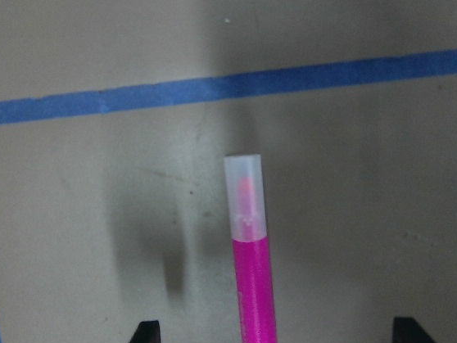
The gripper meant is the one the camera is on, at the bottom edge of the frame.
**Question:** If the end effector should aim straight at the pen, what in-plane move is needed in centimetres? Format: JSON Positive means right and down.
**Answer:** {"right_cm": -0.7, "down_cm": -0.9}

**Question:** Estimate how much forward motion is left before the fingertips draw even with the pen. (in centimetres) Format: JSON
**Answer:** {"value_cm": 1.2}

